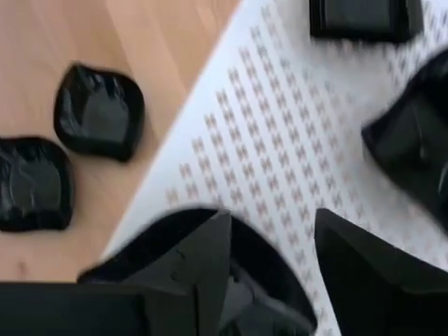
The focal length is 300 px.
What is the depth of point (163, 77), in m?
0.332
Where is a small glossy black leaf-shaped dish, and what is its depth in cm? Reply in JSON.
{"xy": [100, 101], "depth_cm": 29.3}
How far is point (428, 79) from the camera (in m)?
0.161
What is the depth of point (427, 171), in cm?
15.8
